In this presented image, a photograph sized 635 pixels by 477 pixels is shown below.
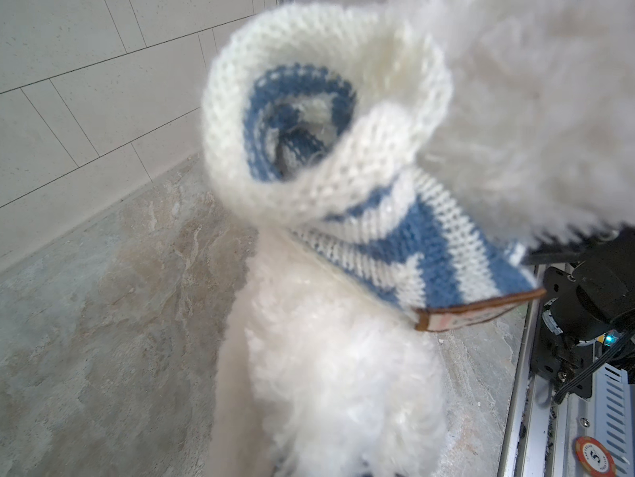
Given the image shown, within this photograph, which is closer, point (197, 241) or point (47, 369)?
point (47, 369)

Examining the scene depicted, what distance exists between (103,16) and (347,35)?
575 millimetres

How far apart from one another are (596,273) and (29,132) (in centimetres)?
79.3

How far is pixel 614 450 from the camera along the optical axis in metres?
0.30

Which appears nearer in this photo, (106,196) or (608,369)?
(608,369)

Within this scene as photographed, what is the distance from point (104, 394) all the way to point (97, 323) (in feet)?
0.34

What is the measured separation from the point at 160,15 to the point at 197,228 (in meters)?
0.35

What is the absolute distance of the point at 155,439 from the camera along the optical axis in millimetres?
298

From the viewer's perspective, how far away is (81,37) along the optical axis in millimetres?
420

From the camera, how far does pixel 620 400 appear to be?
34.1 centimetres

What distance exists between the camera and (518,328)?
15.80 inches

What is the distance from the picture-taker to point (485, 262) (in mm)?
62

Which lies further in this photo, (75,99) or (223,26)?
(223,26)

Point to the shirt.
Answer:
[406,247]

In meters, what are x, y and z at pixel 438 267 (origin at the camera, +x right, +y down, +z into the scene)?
(0.029, 0.007, 0.063)

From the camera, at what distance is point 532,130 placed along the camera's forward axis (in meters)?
0.06

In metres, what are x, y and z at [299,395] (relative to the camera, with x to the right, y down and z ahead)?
(-0.005, 0.038, 0.067)

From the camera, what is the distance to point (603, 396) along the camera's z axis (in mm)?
343
